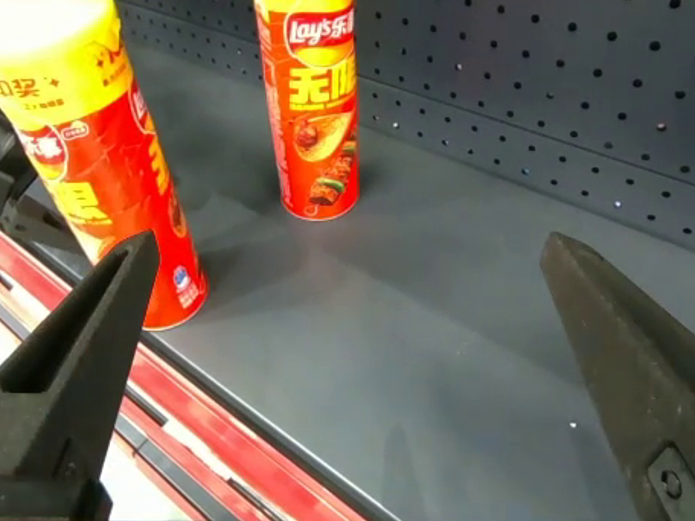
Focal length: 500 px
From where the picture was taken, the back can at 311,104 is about 0.34 m away.
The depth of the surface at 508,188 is 0.44 m.
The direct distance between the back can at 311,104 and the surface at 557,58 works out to 0.18 m.
